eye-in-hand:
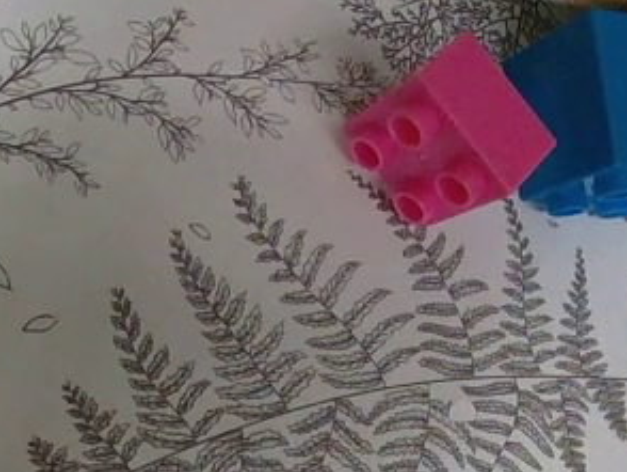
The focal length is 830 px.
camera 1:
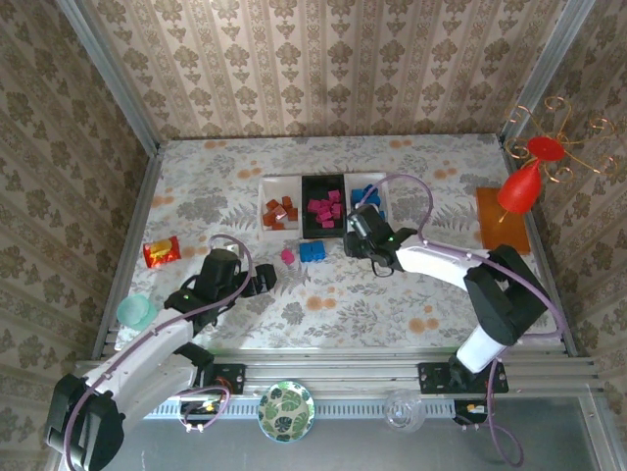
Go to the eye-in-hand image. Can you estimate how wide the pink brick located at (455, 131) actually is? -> About 3.7 cm.
